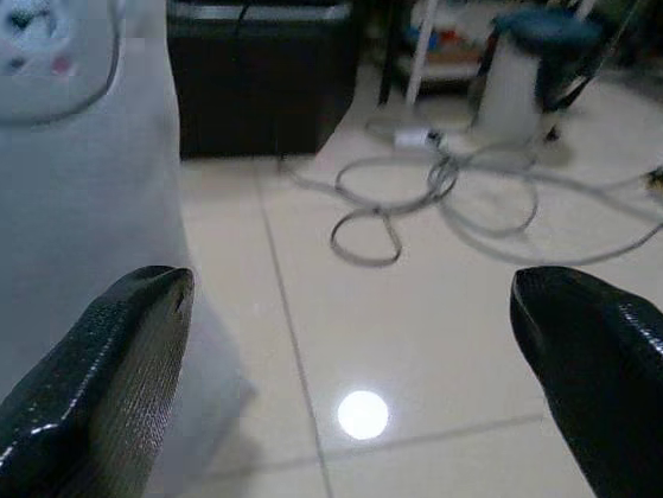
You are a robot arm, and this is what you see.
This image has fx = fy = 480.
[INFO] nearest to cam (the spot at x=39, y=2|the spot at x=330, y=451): the spot at x=39, y=2
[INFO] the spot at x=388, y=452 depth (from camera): 0.65 metres
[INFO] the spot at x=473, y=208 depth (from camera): 1.09 metres
